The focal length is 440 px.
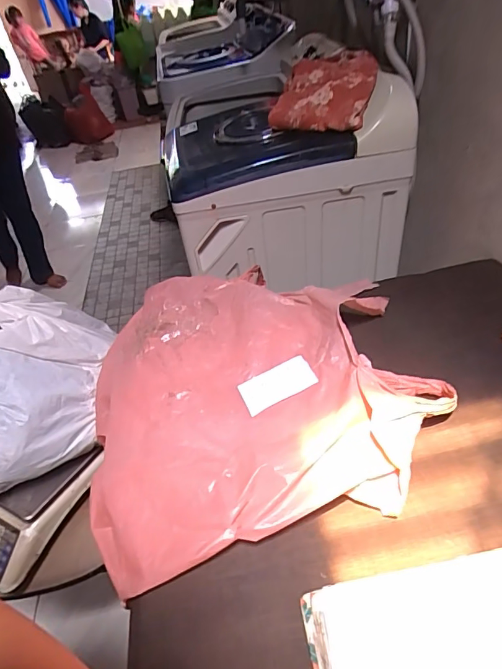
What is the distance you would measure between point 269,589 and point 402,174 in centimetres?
80.4

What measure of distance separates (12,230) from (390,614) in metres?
2.531

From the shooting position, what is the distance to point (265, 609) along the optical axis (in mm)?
455

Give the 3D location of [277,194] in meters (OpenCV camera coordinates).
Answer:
(0.055, -0.287, 0.894)

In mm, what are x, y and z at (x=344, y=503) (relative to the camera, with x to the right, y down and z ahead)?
(112, 204, 527)

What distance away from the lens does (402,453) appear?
0.509 metres

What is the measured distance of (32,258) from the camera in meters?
2.440

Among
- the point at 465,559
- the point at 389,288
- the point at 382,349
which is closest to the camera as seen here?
the point at 465,559

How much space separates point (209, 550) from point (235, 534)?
3.2 cm

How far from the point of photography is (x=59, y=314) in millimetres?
873

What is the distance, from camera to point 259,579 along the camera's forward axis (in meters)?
0.475

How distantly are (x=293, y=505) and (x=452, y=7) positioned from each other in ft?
3.233

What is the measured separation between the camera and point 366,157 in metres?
0.871

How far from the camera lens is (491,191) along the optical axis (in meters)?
0.825

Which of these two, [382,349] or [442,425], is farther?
[382,349]

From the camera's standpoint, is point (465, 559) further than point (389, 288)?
No

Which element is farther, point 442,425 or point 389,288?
point 389,288

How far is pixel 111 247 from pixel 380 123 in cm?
220.8

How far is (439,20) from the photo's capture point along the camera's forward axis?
2.997 feet

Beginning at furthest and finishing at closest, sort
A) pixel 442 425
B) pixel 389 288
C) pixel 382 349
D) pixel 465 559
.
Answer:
pixel 389 288
pixel 382 349
pixel 442 425
pixel 465 559

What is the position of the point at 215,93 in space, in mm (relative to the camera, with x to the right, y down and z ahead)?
(-126, -868, 1577)

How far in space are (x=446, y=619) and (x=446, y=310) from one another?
1.566 feet

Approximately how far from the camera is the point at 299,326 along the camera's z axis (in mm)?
696
